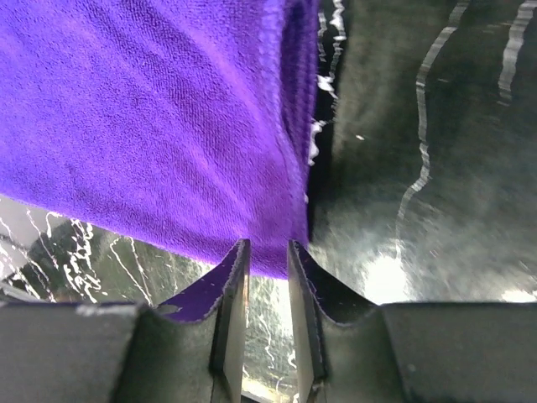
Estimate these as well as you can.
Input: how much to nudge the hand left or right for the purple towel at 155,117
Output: 4.9 cm to the left.
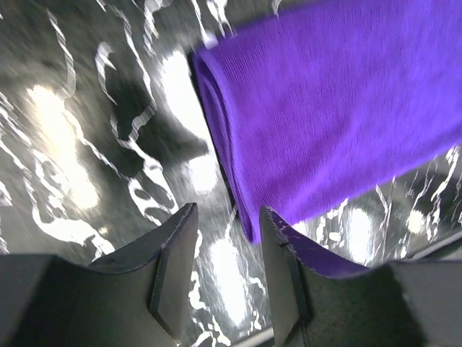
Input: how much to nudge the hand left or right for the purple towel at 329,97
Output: 6.5 cm to the right.
